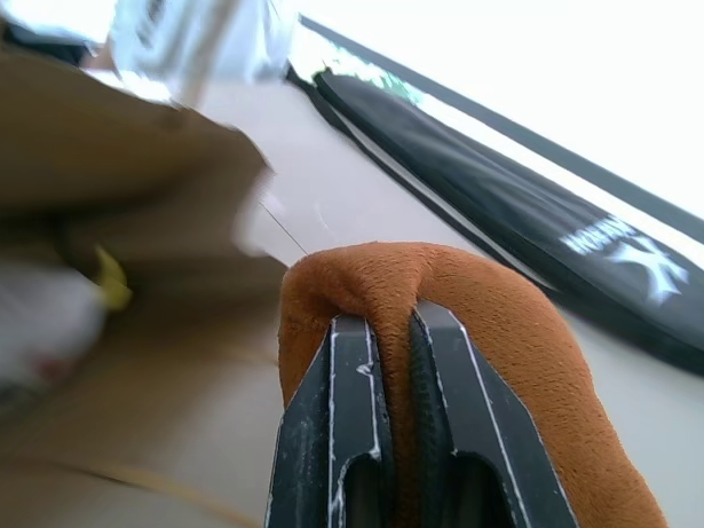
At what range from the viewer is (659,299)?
0.415m

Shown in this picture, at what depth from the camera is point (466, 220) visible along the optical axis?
51.0 cm

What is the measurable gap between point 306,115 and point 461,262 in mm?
584

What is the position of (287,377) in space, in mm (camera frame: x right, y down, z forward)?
(-16, 29, 113)

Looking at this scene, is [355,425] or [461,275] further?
[461,275]

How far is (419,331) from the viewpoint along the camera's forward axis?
0.278 ft

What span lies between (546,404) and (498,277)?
32 mm

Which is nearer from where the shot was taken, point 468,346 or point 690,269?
point 468,346

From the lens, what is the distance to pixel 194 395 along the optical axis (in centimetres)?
23.6

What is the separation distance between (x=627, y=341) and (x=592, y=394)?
1.182ft

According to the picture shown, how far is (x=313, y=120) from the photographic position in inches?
24.84

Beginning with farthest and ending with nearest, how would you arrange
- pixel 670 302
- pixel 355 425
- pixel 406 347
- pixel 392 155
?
pixel 392 155, pixel 670 302, pixel 406 347, pixel 355 425

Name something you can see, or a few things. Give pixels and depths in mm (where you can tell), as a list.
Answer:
- orange plush (484,325): 104 mm
- white plush toy (26,325)

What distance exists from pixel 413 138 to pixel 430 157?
4.6cm

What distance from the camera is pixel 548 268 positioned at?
44.4 cm

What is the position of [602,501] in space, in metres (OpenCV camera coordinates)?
(0.049, 0.046, 0.088)

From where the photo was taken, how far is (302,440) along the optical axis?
6.2 cm

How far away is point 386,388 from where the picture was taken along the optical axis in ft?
0.257
